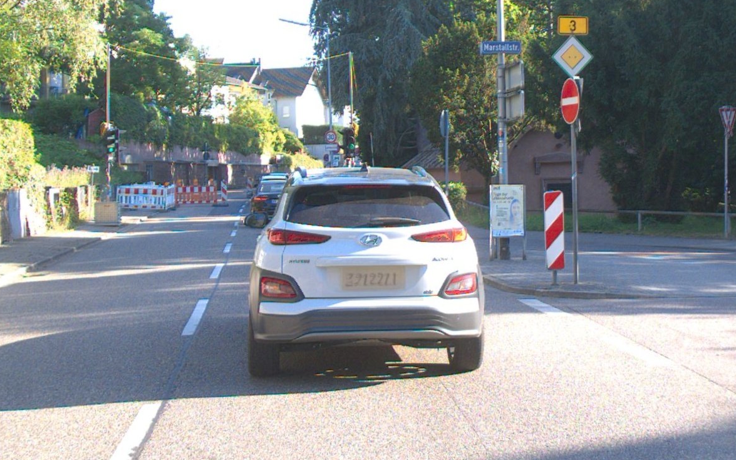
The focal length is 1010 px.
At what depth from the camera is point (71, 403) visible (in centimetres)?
726

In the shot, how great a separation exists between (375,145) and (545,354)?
4678 cm

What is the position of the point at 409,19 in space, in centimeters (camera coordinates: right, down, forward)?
(210, -1011, 5066)

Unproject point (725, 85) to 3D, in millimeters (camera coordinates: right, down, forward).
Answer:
(9278, -3553, 25593)

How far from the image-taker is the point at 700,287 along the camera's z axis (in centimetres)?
1382

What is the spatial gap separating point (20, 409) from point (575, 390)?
3841mm

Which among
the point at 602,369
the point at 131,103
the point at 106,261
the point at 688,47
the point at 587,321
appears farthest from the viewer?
the point at 131,103

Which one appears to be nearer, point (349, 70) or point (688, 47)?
point (688, 47)

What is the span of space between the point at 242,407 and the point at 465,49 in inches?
1144

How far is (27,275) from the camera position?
19.0 meters

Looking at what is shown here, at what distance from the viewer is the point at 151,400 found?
7196 millimetres

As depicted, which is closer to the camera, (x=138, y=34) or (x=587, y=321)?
(x=587, y=321)

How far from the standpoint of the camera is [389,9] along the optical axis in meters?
53.1

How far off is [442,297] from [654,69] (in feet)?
69.5

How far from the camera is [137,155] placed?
66.3 metres

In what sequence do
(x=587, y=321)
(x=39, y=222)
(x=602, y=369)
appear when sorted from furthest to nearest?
(x=39, y=222)
(x=587, y=321)
(x=602, y=369)

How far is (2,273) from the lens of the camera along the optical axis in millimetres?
18317

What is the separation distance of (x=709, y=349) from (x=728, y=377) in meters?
1.33

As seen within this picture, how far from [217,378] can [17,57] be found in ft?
55.9

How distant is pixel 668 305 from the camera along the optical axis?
1201 cm

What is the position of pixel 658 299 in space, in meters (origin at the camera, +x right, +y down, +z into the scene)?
(3.67, 0.84, 12.63)

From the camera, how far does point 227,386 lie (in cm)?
747

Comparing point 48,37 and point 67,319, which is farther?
point 48,37
